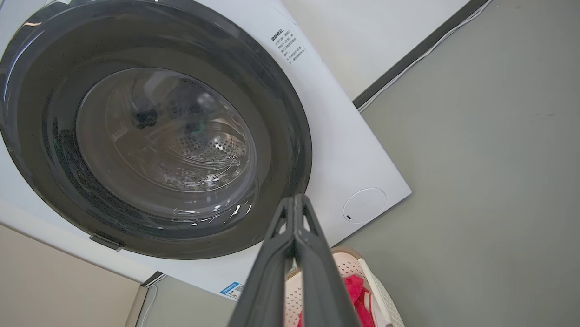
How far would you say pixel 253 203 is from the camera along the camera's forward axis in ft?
1.37

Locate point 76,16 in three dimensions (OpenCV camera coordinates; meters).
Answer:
(-0.238, -0.165, 0.242)

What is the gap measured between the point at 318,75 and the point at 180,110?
231mm

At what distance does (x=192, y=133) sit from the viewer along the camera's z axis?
1.317 ft

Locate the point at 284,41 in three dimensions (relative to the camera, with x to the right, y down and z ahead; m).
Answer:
(-0.007, -0.155, 0.290)

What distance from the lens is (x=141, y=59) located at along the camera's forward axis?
292 mm

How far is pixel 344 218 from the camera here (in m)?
0.48

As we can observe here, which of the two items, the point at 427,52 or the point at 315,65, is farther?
the point at 427,52

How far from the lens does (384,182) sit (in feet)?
1.41

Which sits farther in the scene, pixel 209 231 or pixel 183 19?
pixel 209 231

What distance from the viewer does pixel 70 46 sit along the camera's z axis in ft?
0.86

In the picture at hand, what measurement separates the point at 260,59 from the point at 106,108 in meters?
0.26

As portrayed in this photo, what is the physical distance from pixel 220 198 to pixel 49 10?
0.34 metres

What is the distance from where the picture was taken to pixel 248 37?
26.3 centimetres

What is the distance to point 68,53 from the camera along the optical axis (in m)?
0.27

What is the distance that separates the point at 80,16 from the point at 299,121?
0.924 feet

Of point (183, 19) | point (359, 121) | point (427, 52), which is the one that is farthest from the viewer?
point (427, 52)
